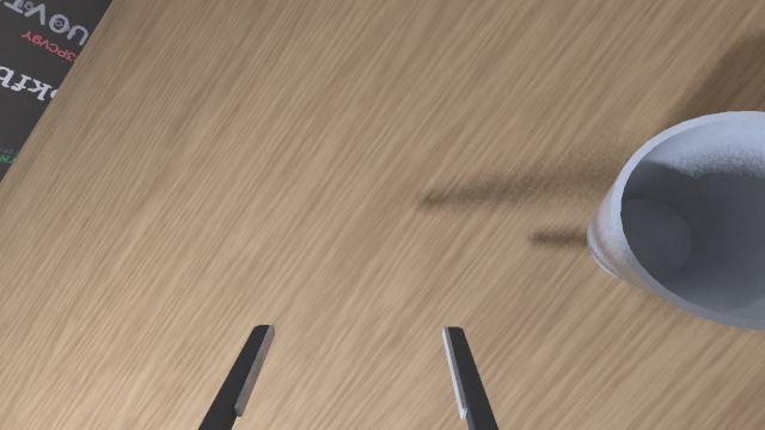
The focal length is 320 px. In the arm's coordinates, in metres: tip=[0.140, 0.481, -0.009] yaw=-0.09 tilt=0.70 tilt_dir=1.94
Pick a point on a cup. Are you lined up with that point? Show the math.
Cup: pixel (692, 219)
Going straight down, the gripper lands at: (405, 310)
Offset right in the image ≈ 0.162 m
Offset up in the image ≈ 0.056 m
Image right, in the arm's axes = (cos(yaw), sin(yaw)) = (cos(-0.09), sin(-0.09)) = (0.996, -0.090)
Image up, in the arm's axes = (-sin(yaw), cos(yaw)) = (0.090, 0.996)
Move = offset right × image right + offset up × image up = 0.162 × (0.996, -0.090) + 0.056 × (0.090, 0.996) = (0.166, 0.041) m
Target = tip + move = (0.140, 0.481) + (0.166, 0.041) = (0.306, 0.522) m
Length of the move = √(0.166² + 0.041²) = 0.171 m
Lined up (within 0.02 m)? 0.171 ≥ 0.02, so no
